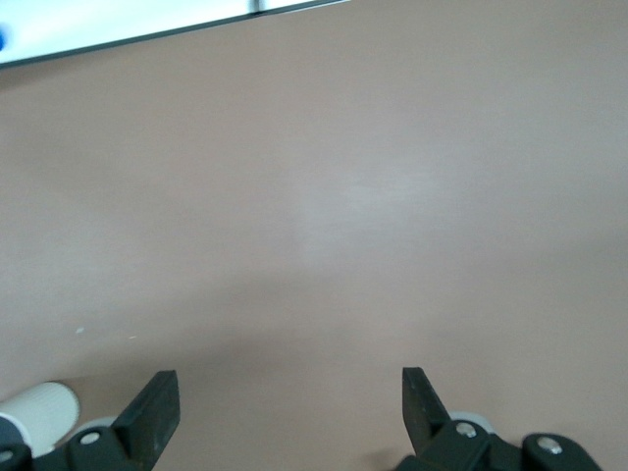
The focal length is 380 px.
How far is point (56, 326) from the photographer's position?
51.3 cm

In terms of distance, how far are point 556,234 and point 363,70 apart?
35.1 centimetres

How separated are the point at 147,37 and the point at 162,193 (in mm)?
215

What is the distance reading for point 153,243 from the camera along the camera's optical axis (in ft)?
1.691

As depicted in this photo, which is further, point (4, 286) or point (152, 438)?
point (4, 286)

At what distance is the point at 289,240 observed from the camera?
20.39 inches

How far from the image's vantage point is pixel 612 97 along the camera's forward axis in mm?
524

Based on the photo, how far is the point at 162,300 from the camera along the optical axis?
516mm

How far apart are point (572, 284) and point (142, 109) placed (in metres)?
0.640

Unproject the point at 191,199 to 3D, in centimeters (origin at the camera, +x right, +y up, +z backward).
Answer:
(-16.9, 5.1, -51.6)

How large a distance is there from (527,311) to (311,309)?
300mm

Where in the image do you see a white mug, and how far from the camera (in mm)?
(40,412), 441 mm

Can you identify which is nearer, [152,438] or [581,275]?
[152,438]

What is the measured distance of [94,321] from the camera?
51.4cm

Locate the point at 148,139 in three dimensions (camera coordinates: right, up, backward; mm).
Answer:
(-229, 132, -515)

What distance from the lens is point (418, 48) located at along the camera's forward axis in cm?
52.0

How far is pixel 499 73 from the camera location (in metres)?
0.521
